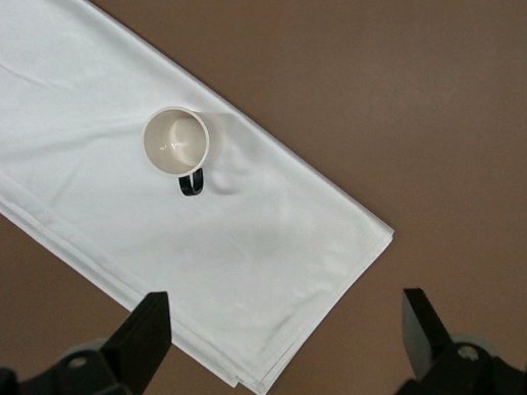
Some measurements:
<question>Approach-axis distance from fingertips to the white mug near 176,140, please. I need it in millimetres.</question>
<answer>326 millimetres</answer>
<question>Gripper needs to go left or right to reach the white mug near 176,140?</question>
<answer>left</answer>
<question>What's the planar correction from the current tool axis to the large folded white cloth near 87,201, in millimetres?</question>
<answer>left 277 millimetres / down 43 millimetres</answer>
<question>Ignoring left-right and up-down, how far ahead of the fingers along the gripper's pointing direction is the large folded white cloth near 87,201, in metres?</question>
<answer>0.340 metres</answer>
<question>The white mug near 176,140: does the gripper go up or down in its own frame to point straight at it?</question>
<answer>up</answer>
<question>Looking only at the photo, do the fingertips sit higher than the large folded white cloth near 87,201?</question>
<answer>no</answer>
